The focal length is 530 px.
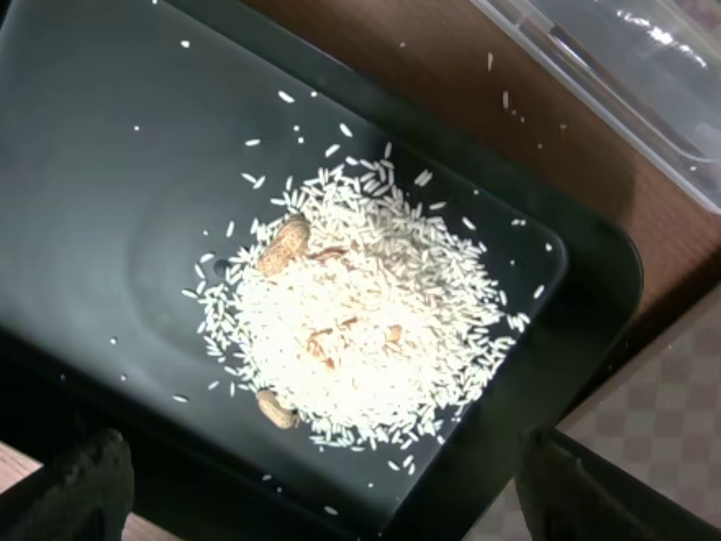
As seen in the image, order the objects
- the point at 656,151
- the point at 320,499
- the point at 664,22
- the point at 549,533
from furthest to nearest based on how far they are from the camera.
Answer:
1. the point at 320,499
2. the point at 656,151
3. the point at 664,22
4. the point at 549,533

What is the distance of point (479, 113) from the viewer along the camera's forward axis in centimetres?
21.4

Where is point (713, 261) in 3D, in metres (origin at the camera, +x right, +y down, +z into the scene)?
(0.144, -0.004, 0.228)

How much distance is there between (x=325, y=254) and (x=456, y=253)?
5.4 cm

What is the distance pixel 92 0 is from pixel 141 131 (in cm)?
5.3

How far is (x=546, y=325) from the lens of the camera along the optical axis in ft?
0.743

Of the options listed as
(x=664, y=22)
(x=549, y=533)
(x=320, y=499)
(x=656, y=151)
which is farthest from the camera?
(x=320, y=499)

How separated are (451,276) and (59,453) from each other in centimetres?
17.3

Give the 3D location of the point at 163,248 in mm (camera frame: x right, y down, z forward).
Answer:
(-84, -9, 220)

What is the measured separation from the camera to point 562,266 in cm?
22.5

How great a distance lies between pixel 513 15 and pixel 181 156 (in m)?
0.140

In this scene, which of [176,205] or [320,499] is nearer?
[176,205]

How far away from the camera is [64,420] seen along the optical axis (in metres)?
0.219

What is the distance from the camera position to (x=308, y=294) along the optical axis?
0.220 meters

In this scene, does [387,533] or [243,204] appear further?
[387,533]

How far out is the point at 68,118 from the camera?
0.684 feet

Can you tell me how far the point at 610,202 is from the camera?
222 mm

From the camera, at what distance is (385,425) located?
238 mm

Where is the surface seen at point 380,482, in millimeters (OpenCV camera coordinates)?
(9, 97, 246)

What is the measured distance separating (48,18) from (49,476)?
0.201 metres

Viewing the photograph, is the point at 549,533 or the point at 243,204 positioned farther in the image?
the point at 243,204

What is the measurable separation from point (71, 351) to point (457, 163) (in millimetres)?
186

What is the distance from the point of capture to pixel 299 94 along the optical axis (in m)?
0.208
